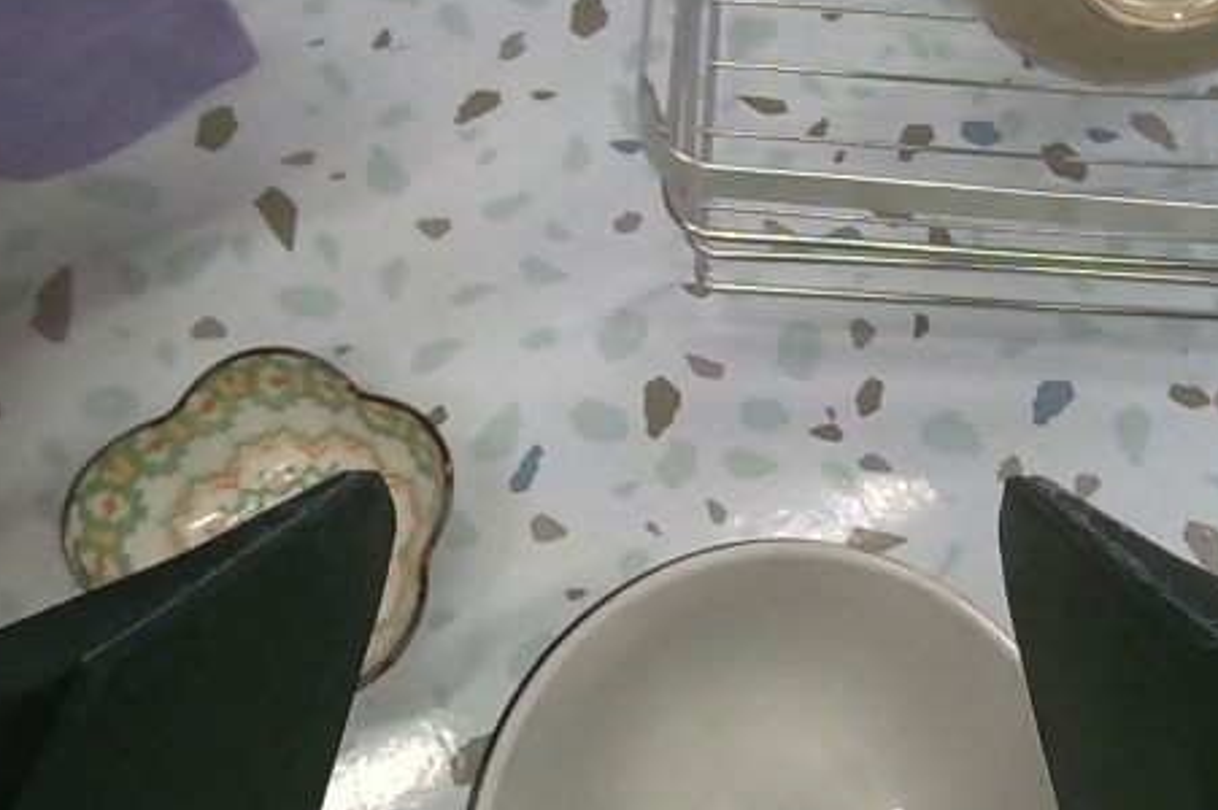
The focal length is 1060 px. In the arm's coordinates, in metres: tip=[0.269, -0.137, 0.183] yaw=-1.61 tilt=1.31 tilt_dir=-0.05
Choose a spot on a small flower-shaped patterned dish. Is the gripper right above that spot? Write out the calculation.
Small flower-shaped patterned dish: at (249, 473)
Where the gripper would land: (689, 607)
Offset right in the picture ≈ -0.130 m
Offset up in the picture ≈ 0.056 m
Picture right, in the arm's axes = (cos(yaw), sin(yaw)) = (cos(-1.61), sin(-1.61)) = (-0.039, -0.999)
Picture up, in the arm's axes = (-sin(yaw), cos(yaw)) = (0.999, -0.039)
Move = offset right * picture right + offset up * picture up = -0.130 * (-0.039, -0.999) + 0.056 * (0.999, -0.039) = (0.061, 0.128) m
New position = tip + move = (0.269, -0.137) + (0.061, 0.128) = (0.330, -0.009) m
Length of the move = sqrt(0.061^2 + 0.128^2) = 0.142 m
Lined up (within 0.02 m)? 0.142 >= 0.02, so no
